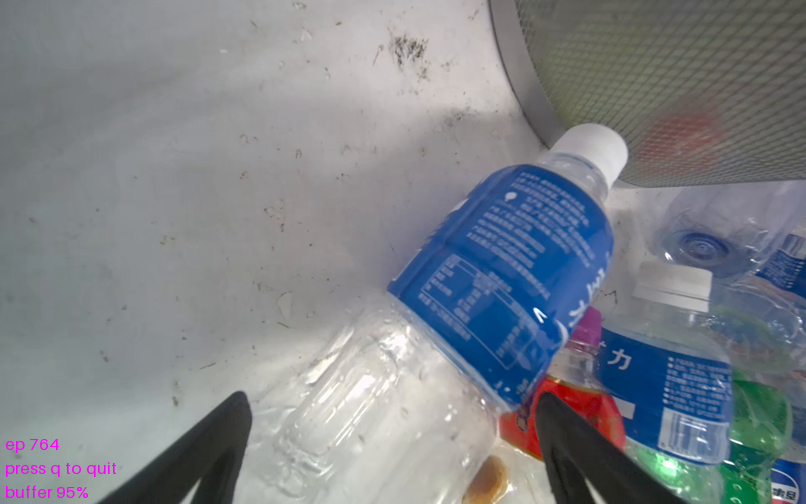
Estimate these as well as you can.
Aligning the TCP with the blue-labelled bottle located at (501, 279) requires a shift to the right.
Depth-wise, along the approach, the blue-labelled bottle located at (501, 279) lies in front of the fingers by 0.012 m.
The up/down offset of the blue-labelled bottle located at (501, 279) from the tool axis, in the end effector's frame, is 0.040 m up.
